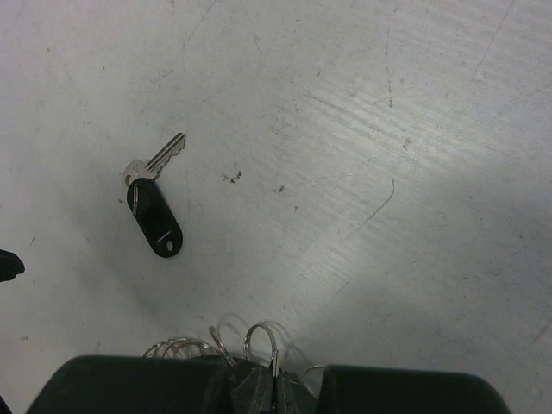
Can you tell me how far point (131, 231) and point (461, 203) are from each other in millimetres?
166

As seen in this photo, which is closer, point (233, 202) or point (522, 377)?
point (522, 377)

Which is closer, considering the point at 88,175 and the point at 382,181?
the point at 382,181

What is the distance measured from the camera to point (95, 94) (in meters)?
0.200

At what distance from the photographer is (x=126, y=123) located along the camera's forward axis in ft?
0.622

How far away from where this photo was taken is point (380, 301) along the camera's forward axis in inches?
5.26

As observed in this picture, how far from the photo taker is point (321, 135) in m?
0.140

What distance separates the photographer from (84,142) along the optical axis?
20.7 centimetres

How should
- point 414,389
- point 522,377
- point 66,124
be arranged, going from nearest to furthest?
point 414,389
point 522,377
point 66,124

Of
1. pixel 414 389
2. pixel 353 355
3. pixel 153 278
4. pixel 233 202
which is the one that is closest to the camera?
pixel 414 389

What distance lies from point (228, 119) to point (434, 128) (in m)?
0.088

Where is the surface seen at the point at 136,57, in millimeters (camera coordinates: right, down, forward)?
(-75, -81, 183)

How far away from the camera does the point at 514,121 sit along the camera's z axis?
11.0 cm

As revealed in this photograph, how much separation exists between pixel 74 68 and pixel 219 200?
13.4 centimetres

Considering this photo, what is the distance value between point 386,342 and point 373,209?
2.10 inches

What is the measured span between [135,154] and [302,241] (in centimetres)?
10.7

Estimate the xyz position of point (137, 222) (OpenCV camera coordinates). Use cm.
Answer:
(-7.5, 0.9, 18.6)

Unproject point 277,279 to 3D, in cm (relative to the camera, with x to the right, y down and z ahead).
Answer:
(0.1, 3.3, 15.4)

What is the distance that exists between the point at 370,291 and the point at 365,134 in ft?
0.205

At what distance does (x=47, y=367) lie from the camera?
0.245m

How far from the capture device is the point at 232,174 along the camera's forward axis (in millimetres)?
160

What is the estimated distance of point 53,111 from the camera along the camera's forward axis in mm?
219
